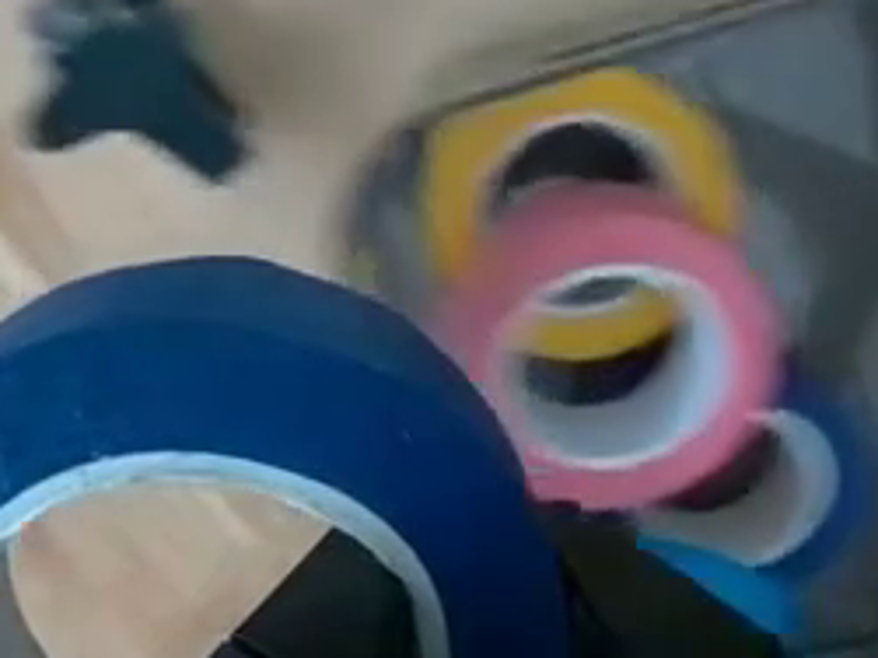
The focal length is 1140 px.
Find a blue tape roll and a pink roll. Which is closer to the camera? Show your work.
Blue tape roll: pixel (204, 369), depth: about 7.8 cm
Pink roll: pixel (624, 453), depth: about 22.6 cm
Depths: 7.8 < 22.6
Closer: blue tape roll
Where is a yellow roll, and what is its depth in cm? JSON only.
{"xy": [617, 99], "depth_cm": 21.9}
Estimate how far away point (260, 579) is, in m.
0.300
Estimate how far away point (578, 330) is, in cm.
22.6
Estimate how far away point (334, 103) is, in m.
0.251
